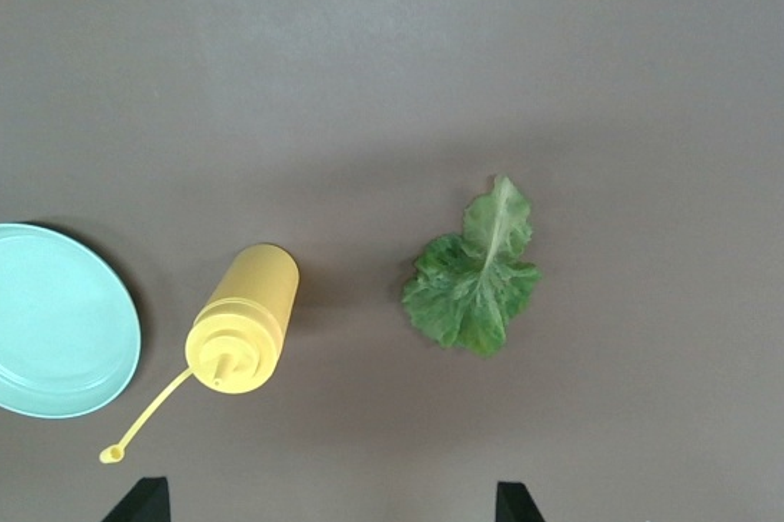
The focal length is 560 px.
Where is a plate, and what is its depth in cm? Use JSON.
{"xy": [32, 319], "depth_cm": 53.1}
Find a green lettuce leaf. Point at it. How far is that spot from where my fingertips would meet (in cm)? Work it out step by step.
Where the fingertips would meet: pixel (338, 495), depth ≈ 16.4 cm
Green lettuce leaf: pixel (472, 284), depth ≈ 51.3 cm
Forward = object depth - fingertip depth = 51.3 - 16.4 = 34.9 cm
Right of the fingertips ≈ 10.1 cm
Down from the fingertips ≈ -6.8 cm
Distance = √(forward² + right² + down²) = √(34.9² + 10.1² + (-6.8)²) = 37.0 cm
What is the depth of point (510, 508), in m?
0.13
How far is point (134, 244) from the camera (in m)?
0.51
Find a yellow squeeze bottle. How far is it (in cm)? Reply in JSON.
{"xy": [235, 340], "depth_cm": 36.1}
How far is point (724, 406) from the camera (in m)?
0.58
